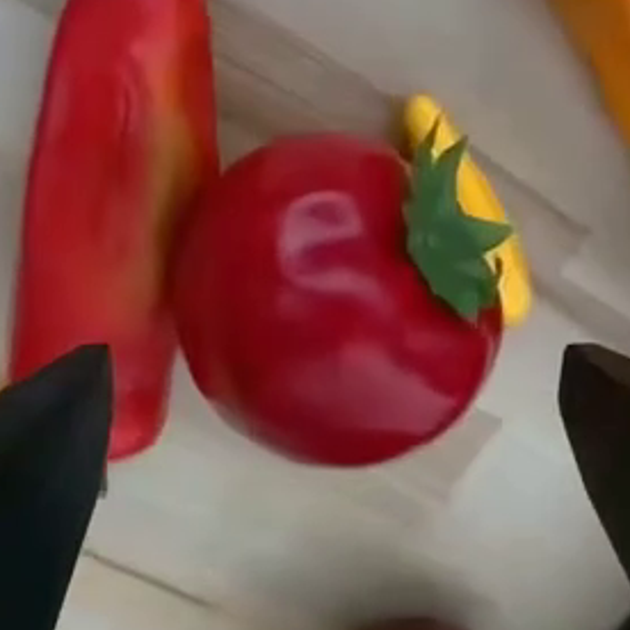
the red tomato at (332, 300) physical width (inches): 1.9
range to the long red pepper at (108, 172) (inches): 5.9
